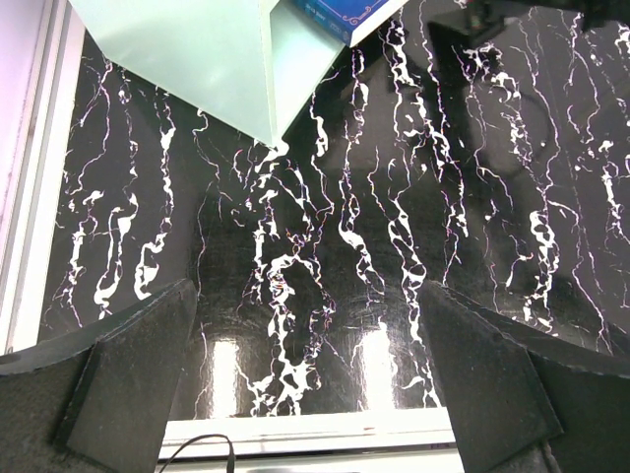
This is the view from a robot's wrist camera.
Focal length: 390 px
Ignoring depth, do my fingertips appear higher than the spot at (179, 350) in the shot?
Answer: yes
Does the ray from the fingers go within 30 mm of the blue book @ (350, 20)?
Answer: no
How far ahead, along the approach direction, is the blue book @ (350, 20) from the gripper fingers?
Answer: 14.9 in
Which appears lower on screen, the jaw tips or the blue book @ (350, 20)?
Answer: the jaw tips
